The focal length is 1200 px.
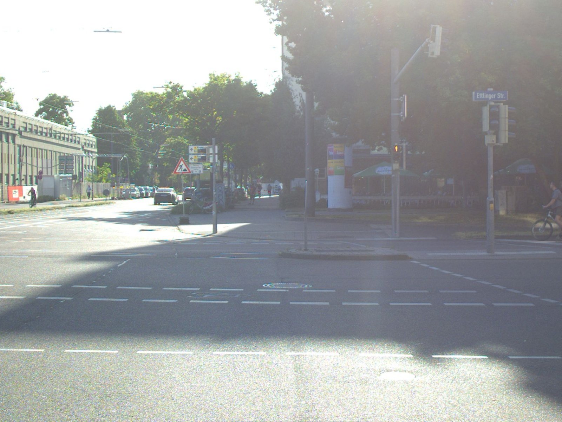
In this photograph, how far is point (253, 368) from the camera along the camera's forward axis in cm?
1066

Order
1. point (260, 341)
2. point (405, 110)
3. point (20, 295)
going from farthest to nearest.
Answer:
point (405, 110) → point (20, 295) → point (260, 341)

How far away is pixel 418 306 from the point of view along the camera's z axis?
16.3 meters

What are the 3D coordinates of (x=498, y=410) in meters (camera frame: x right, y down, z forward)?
(1.59, 1.44, 8.74)

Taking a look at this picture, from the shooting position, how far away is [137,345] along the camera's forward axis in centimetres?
1199

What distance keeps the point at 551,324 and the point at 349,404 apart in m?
6.05

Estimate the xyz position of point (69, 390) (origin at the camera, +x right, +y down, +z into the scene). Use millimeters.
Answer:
(-1652, 1389, 9436)

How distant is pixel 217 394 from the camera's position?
9.30m

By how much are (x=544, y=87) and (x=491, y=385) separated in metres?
34.1

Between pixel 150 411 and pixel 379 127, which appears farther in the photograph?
pixel 379 127

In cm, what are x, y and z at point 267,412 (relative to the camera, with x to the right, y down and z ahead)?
(-9, 142, 852)

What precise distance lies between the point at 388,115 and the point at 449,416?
122 ft

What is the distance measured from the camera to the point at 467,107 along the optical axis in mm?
44170

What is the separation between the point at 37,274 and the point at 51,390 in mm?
11464

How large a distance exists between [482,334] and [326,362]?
306 centimetres

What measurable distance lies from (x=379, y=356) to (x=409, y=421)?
331 cm

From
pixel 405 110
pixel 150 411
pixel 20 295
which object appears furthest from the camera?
pixel 405 110

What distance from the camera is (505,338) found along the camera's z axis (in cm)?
1309

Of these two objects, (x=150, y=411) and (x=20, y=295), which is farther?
(x=20, y=295)

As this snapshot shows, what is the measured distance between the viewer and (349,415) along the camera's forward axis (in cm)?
847

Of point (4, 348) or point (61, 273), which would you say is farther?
point (61, 273)

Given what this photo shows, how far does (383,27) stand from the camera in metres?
45.2

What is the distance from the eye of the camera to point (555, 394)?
9422 mm
